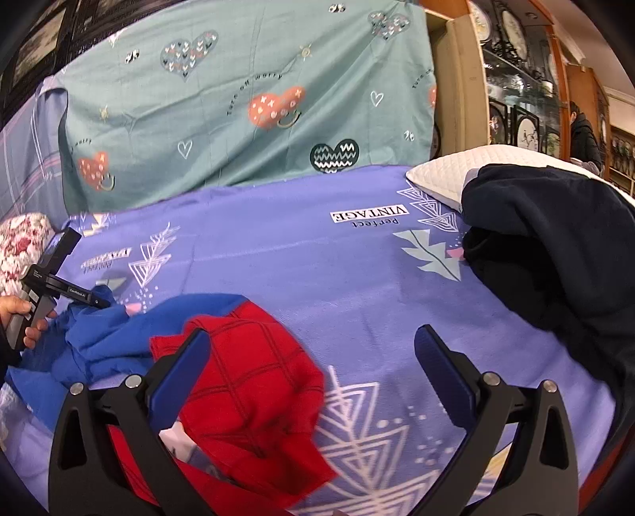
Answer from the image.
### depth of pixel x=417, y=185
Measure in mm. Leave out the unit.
570

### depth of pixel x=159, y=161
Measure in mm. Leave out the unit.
541

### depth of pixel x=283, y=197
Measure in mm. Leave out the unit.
546

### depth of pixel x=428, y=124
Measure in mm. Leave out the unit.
651

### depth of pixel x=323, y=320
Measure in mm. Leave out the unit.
273

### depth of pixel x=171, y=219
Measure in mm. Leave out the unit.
525

